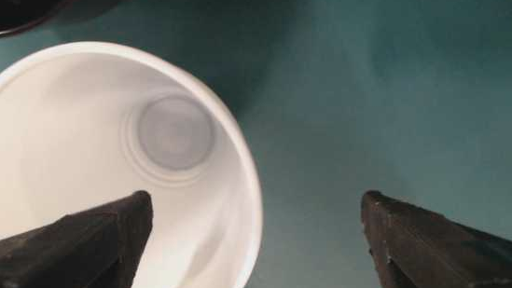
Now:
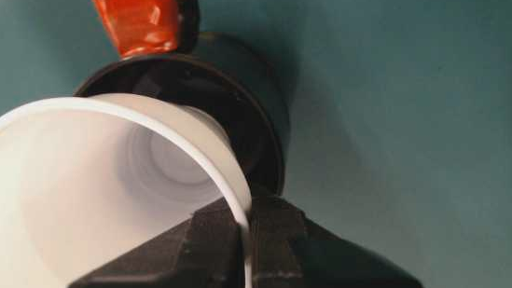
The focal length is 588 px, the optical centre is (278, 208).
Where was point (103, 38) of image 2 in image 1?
out of view
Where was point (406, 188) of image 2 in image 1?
out of view
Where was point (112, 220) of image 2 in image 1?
out of view
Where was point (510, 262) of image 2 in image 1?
[480, 89]
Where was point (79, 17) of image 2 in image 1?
out of view
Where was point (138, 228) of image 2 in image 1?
out of view
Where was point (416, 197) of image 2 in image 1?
[347, 1]
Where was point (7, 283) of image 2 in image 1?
out of view
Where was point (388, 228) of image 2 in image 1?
[316, 49]
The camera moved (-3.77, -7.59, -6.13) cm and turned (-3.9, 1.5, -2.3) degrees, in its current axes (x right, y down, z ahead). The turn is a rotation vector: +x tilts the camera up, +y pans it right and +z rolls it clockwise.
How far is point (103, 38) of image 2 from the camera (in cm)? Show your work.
Same point in image 1: out of view, so can't triangulate
Depth by eye ≈ 22.8 cm
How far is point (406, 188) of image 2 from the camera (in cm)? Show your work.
Same point in image 1: out of view, so can't triangulate
Depth by eye ≈ 24.7 cm
